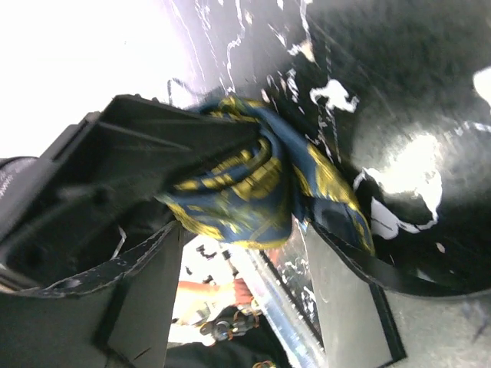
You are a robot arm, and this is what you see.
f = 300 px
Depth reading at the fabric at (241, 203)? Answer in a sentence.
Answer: Its depth is about 13.8 centimetres.
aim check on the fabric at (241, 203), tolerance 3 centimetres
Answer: Yes.
